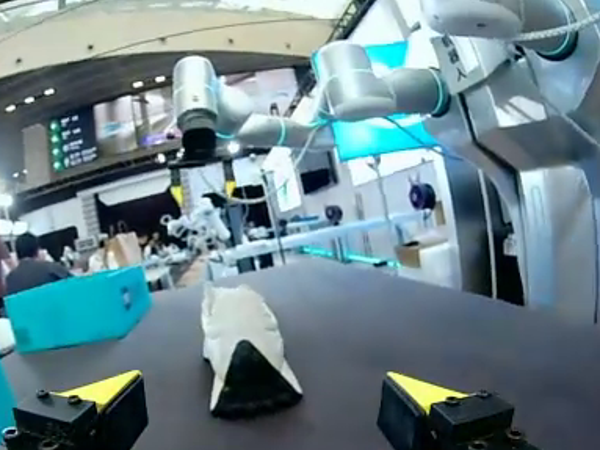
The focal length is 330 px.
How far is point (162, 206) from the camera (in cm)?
636.5
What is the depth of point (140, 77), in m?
5.62
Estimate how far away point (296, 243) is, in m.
2.74
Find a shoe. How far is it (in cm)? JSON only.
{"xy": [245, 356], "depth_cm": 28.2}
